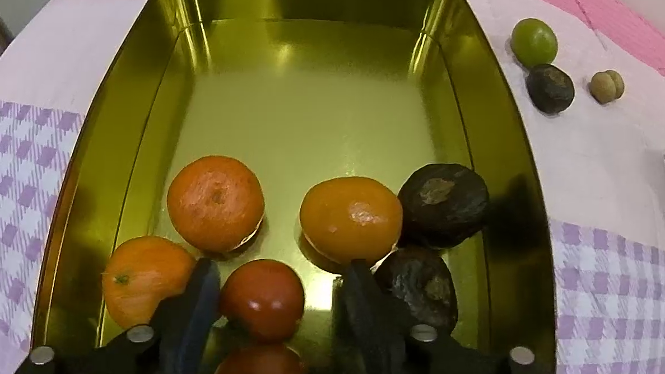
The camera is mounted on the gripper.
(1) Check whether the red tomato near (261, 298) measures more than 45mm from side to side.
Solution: No.
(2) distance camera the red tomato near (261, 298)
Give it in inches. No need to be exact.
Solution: Approximately 4in.
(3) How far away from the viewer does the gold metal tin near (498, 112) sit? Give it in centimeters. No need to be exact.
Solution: Approximately 13cm.
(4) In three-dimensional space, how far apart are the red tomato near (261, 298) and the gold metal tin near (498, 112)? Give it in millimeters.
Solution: Approximately 127mm.
